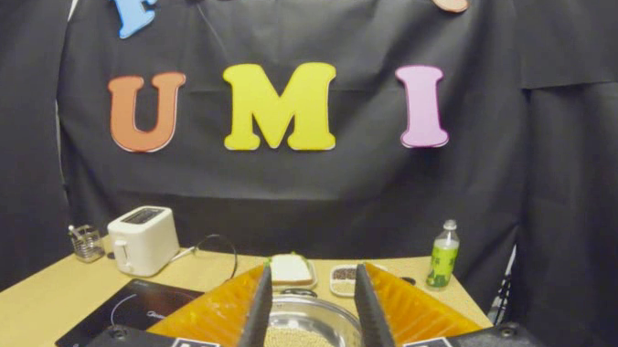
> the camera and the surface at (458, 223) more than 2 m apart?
no
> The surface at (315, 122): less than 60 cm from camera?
no
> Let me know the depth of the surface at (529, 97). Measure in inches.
approx. 32.2 in
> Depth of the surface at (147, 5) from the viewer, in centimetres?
approx. 82.3 cm
